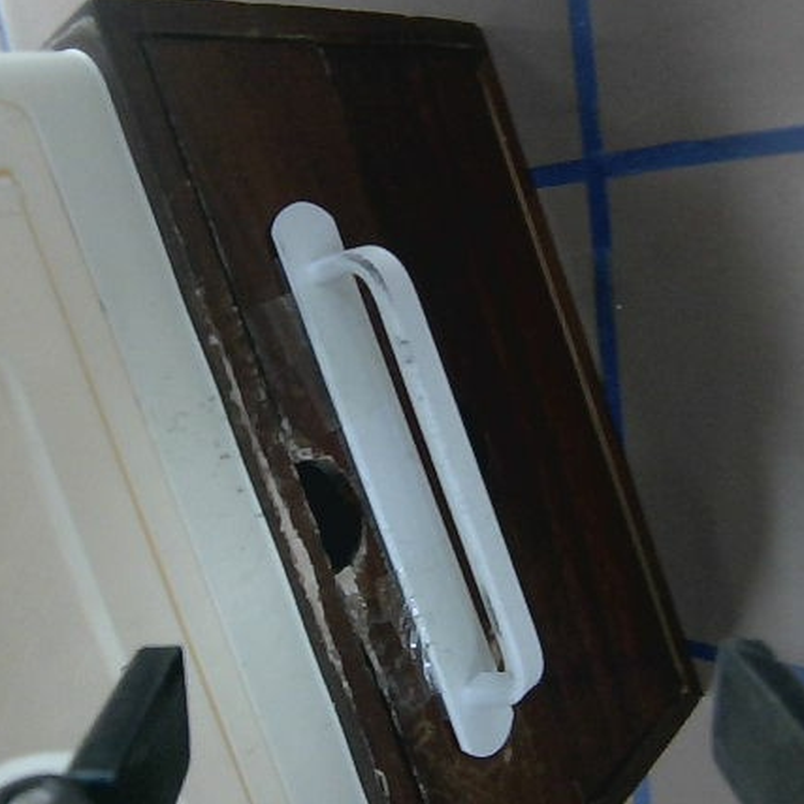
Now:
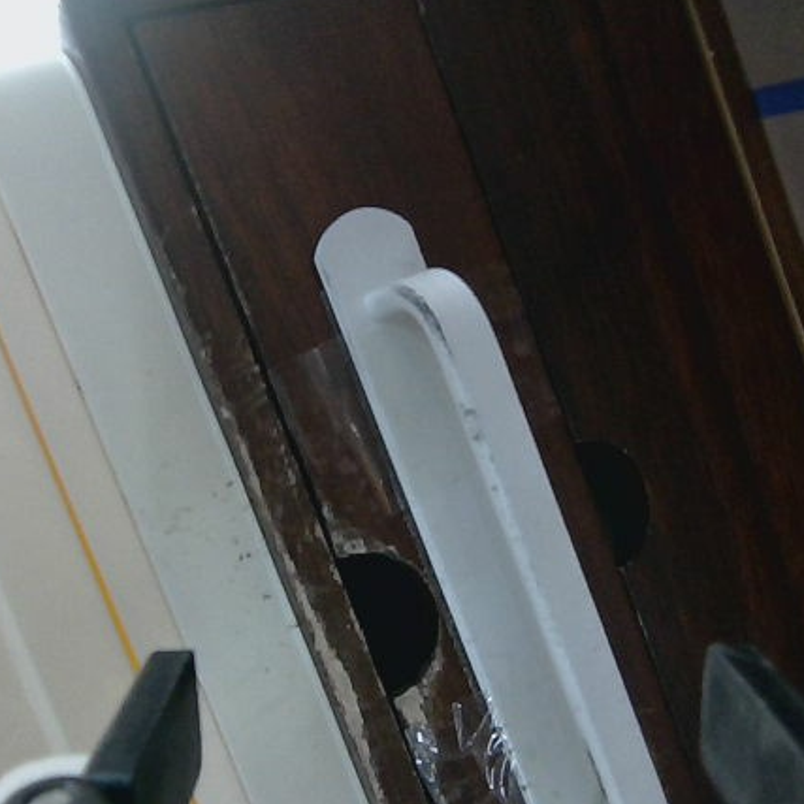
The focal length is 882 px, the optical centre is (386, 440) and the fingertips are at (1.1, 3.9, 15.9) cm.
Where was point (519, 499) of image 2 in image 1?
[438, 405]
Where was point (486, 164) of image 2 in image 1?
[375, 188]
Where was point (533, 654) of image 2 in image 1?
[435, 540]
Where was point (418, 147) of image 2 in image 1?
[333, 167]
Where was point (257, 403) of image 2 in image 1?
[236, 335]
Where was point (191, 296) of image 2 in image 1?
[189, 247]
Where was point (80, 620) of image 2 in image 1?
[107, 493]
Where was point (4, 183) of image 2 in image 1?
[47, 141]
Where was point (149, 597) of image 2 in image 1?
[157, 480]
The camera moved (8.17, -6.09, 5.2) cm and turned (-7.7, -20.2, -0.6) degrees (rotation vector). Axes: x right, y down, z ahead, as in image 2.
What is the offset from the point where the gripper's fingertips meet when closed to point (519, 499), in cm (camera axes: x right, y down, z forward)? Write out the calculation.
Match in image 1: (438, 405)
Lens distortion: small
With the camera's turn undone = (438, 405) rotated by (7.7, 20.2, 0.6) degrees = (776, 277)
Parallax in x = 776 - 519 = 257 px
Pixels from centre = 776 - 386 = 390 px
Depth = (focal length × move right - pixels from centre × move ahead) / parallax = (882 × 8.17 - 390 × 5.2) / 257 = (7205.94 - 2028) / 257 = 5177.94 / 257 = 20.1 cm
Right of the camera = (x - centre x) × depth / focal length = (519 - 386) × 20.1 / 882 = 3.0 cm
Down from the camera = (y - centre y) × depth / focal length = (499 - 440) × 20.1 / 882 = 1.3 cm
Offset = (right, down, depth) - fingertips = (3.0, 1.3, 20.1) - (1.1, 3.9, 15.9) = (1.9, -2.6, 4.2) cm
Between the fingers? no
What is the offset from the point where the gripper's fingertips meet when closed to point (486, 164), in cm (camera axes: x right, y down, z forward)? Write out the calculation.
Match in image 1: (375, 188)
Lens distortion: small
With the camera's turn undone = (375, 188) rotated by (7.7, 20.2, 0.6) degrees = (710, 33)
Parallax in x = 710 - 486 = 224 px
Pixels from centre = 710 - 386 = 324 px
Depth = (focal length × move right - pixels from centre × move ahead) / parallax = (882 × 8.17 - 324 × 5.2) / 224 = (7205.94 - 1684.8) / 224 = 5521.14 / 224 = 24.6 cm
Right of the camera = (x - centre x) × depth / focal length = (486 - 386) × 24.6 / 882 = 2.8 cm
Down from the camera = (y - centre y) × depth / focal length = (164 - 440) × 24.6 / 882 = -7.7 cm
Offset = (right, down, depth) - fingertips = (2.8, -7.7, 24.6) - (1.1, 3.9, 15.9) = (1.7, -11.6, 8.7) cm
Between the fingers? no
